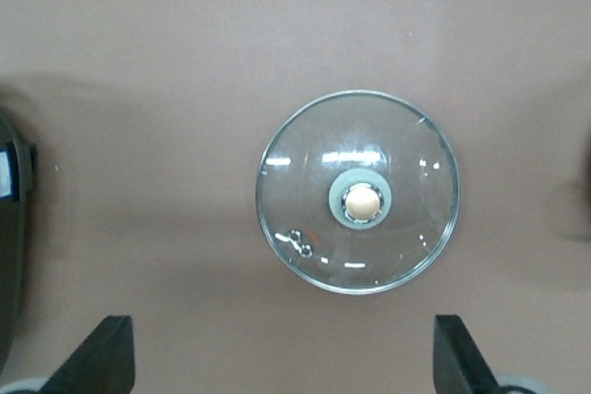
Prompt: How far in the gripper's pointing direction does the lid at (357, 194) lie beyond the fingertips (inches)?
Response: roughly 15.9in

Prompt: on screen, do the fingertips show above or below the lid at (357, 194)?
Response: below

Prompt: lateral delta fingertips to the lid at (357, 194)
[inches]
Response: right: 2.1in

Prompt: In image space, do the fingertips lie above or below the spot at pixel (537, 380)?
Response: above

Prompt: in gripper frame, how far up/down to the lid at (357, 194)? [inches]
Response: down: 1.6in

